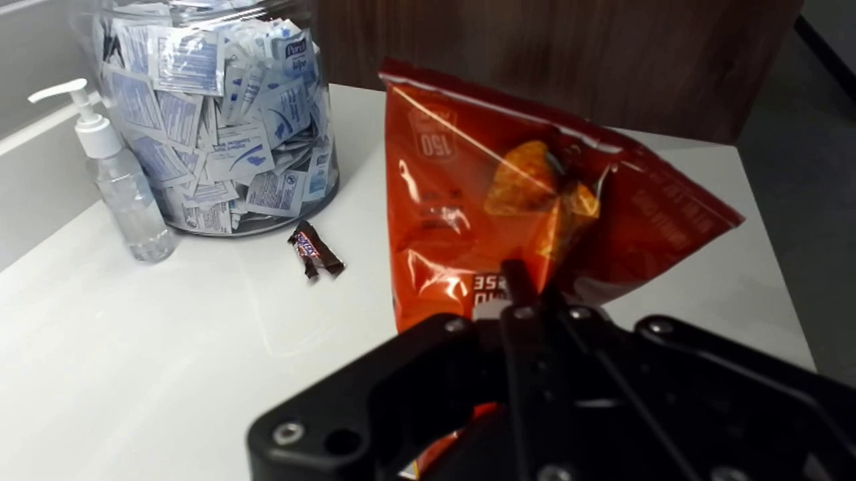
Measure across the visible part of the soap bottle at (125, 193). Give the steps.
Real size ~ 17.9 cm
Opposite edges: (54, 86), (168, 257)
Size in pixels = sqrt((168 - 54)**2 + (257 - 86)**2) = 206 px
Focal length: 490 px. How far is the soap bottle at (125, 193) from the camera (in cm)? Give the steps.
Depth = focal length * real size / size in pixels = 490 * 17.9 / 206 = 42.6 cm
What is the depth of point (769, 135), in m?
2.572
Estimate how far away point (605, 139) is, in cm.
15.3
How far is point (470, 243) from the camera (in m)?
0.169
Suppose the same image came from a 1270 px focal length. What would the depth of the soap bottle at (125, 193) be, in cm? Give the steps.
Depth = focal length * real size / size in pixels = 1270 * 17.9 / 206 = 110.4 cm
